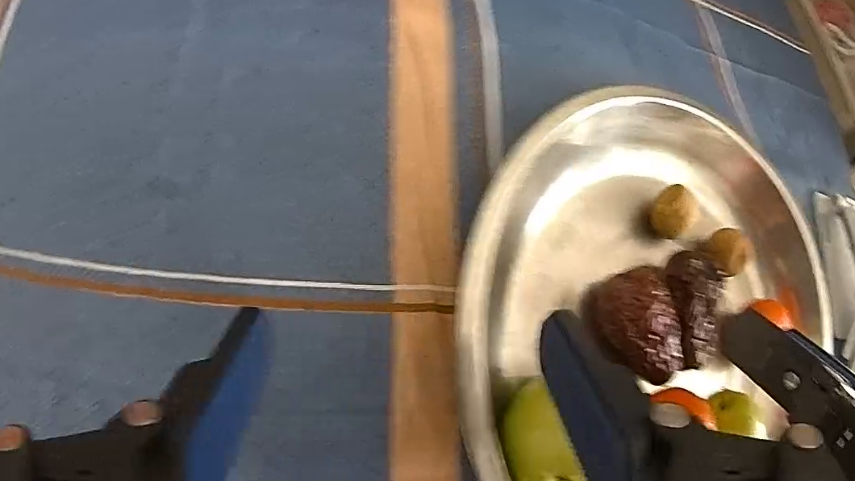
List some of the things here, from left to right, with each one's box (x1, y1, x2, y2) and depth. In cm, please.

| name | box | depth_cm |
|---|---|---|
| dark brown dried date | [583, 266, 683, 385] | 17.4 |
| brown nut | [649, 184, 699, 239] | 20.7 |
| dark brown dried date | [665, 250, 723, 368] | 18.0 |
| brown nut | [702, 228, 753, 276] | 20.6 |
| green apple | [708, 389, 757, 437] | 16.0 |

